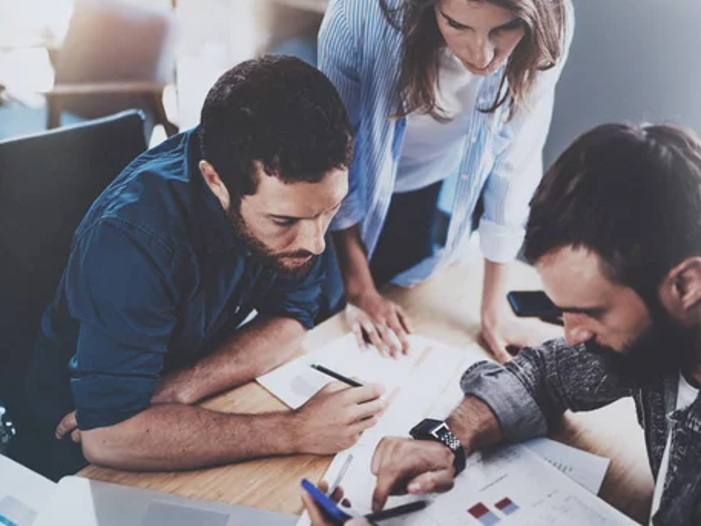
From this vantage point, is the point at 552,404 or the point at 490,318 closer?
the point at 552,404

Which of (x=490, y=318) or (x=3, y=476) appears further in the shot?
(x=490, y=318)

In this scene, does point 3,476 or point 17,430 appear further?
point 17,430

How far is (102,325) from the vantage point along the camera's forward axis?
39.8 inches

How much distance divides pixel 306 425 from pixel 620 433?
1.65ft

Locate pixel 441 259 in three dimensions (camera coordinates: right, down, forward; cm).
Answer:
(20, -1, 162)

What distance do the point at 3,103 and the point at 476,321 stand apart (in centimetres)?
377

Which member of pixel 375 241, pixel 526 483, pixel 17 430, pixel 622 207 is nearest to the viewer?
pixel 622 207

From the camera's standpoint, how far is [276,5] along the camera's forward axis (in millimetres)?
3206

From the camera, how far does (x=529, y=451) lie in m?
1.09

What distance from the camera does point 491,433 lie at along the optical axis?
1.09 m

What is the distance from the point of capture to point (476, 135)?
1513 millimetres

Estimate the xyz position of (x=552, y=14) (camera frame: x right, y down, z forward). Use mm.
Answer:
(342, -420, 1262)

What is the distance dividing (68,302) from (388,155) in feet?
2.30

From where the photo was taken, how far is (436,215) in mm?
1908

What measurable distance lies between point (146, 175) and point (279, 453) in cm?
45

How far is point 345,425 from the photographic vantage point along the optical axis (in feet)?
3.48

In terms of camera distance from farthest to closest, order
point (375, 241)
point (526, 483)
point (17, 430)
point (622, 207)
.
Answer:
point (375, 241) → point (17, 430) → point (526, 483) → point (622, 207)

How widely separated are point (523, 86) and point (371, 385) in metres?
0.64

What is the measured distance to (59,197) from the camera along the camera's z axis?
1309mm

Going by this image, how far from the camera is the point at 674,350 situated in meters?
0.91

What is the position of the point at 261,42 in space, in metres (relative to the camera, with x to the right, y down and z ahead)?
(-0.40, -0.99, 3.36)

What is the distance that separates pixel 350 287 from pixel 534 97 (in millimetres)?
515
